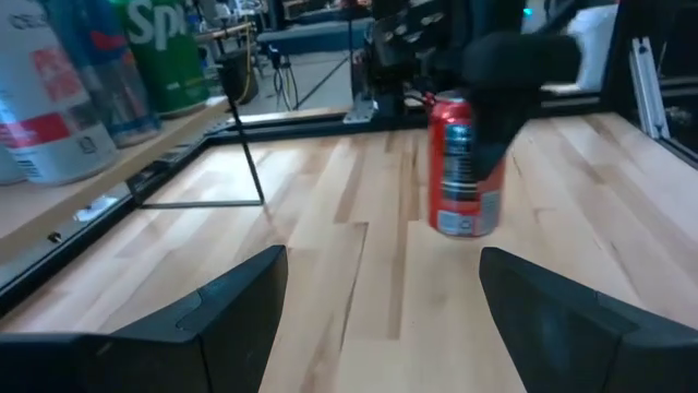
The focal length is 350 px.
Which way and how far, on each of its three axes, should the hand travel to reach the can at (55, 137)?
Answer:
left: 20.4 cm, up: 1.6 cm, forward: 13.0 cm
How far forward along the gripper's axis does the white canned beverage at (11, 174) sit relative to the gripper's fingertips?
Answer:
14.7 cm
Does the white canned beverage at (11, 174) lie left or right of the jaws?
Answer:
left
